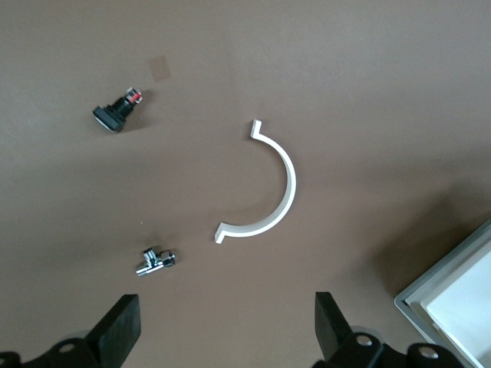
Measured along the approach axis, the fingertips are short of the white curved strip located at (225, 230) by 29 cm.
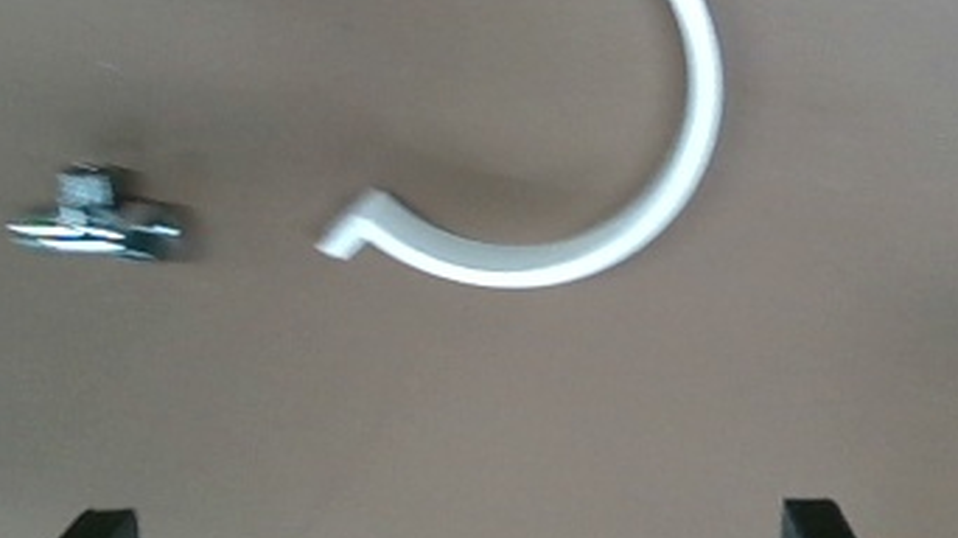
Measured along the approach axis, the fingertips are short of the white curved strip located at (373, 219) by 26 cm.
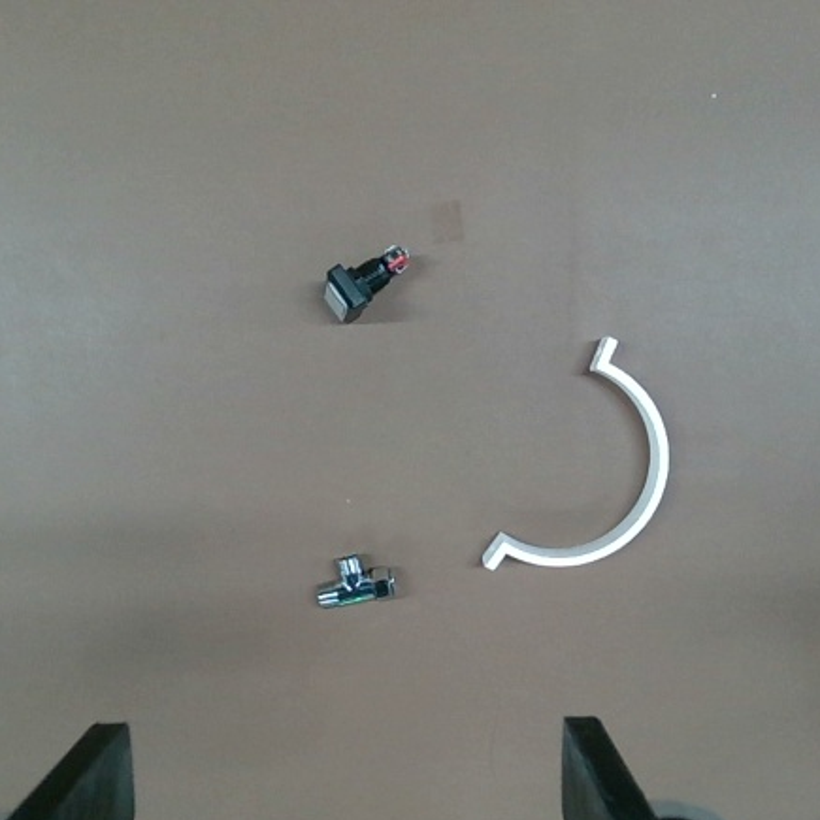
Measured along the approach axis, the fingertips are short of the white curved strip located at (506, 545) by 39 cm.
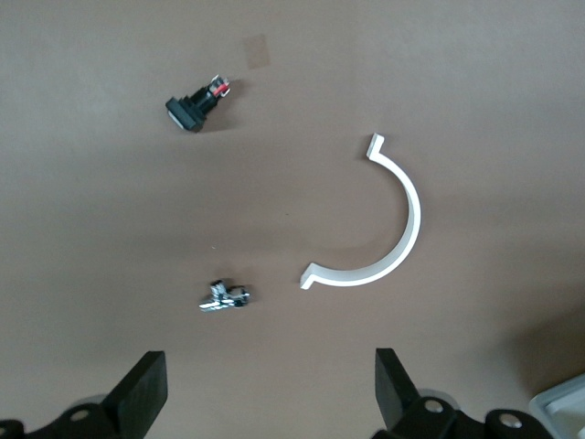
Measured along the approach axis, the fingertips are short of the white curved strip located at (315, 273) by 25 cm.
